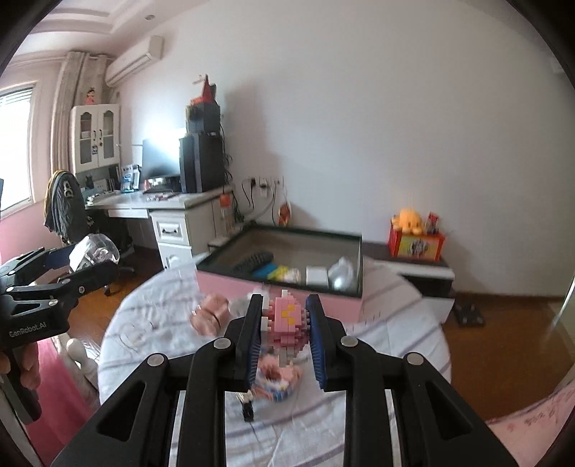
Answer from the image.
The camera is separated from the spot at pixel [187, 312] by 13 inches.
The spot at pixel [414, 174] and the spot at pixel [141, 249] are 105 inches apart.
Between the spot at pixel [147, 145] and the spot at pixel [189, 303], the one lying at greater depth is the spot at pixel [147, 145].
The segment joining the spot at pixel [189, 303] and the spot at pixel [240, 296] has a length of 4 inches.
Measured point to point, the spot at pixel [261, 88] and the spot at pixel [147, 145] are 40 inches apart.
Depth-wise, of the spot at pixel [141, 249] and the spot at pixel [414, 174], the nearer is the spot at pixel [414, 174].
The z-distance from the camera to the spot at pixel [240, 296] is 14 inches.
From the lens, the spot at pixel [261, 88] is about 48 inches away.
